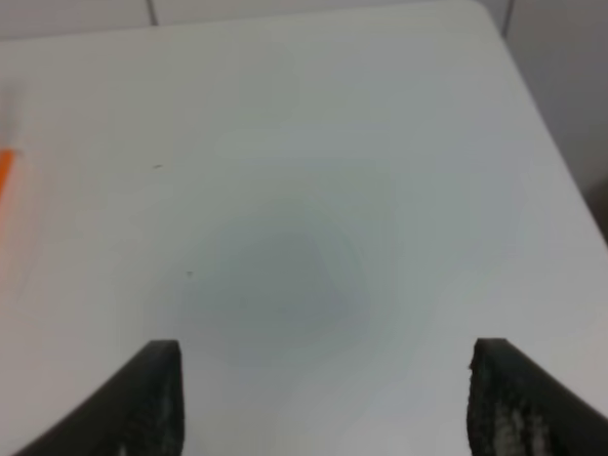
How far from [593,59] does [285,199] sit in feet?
1.591

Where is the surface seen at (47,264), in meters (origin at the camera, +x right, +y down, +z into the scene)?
(-0.193, 0.028, 0.475)

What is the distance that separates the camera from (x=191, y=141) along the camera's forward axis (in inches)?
22.06

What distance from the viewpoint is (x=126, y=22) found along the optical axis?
2.256 feet

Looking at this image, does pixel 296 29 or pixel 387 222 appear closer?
pixel 387 222

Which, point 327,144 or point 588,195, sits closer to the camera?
point 327,144

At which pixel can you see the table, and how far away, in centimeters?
(315, 129), 56.3 centimeters

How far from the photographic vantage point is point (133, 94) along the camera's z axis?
2.003 feet

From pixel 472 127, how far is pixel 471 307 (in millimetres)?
195

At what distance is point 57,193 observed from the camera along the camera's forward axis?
52.5 cm

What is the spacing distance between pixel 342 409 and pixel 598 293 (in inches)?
7.68

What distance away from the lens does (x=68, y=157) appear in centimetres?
55.5

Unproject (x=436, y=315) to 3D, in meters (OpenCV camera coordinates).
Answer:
(0.090, 0.059, 0.424)

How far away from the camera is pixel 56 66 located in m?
0.648

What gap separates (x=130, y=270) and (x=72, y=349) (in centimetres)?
7.2

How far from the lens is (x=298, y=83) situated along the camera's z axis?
0.611 meters

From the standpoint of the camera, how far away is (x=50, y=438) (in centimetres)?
8.4

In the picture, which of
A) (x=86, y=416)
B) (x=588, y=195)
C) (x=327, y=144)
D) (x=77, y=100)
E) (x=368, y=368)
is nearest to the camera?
(x=86, y=416)
